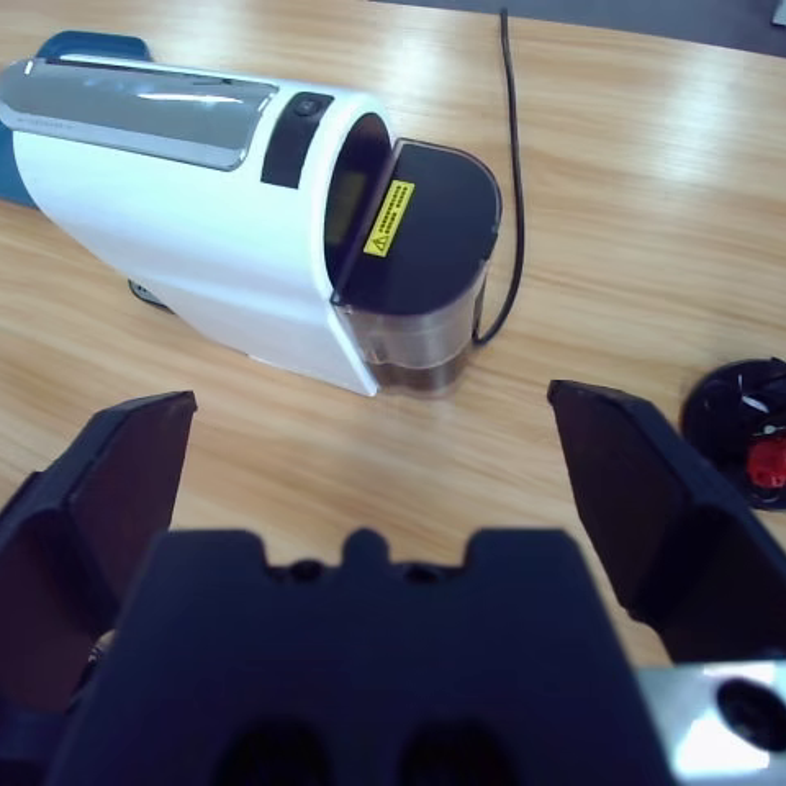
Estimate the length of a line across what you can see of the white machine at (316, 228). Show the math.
Actual size ~ 26.5 cm
Edges: (11, 129), (483, 282)
Apparent size = sqrt((483 - 11)**2 + (282 - 129)**2) = 496 px
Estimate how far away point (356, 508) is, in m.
0.391
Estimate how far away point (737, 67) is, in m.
0.427
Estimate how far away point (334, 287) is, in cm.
25.3
